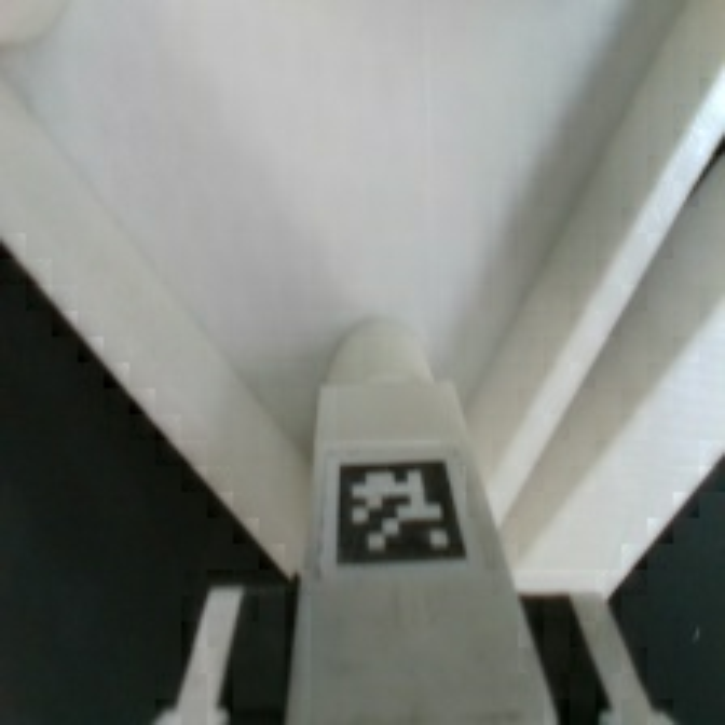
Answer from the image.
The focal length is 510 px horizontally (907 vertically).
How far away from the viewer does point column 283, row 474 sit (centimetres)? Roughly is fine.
About 14 centimetres
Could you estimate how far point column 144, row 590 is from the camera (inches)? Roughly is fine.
About 6 inches
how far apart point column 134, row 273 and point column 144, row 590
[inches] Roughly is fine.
About 2 inches
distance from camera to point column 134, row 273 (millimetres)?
About 128 millimetres
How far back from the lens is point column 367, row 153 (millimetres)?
About 133 millimetres
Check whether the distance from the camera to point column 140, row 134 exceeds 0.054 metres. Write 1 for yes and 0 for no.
1
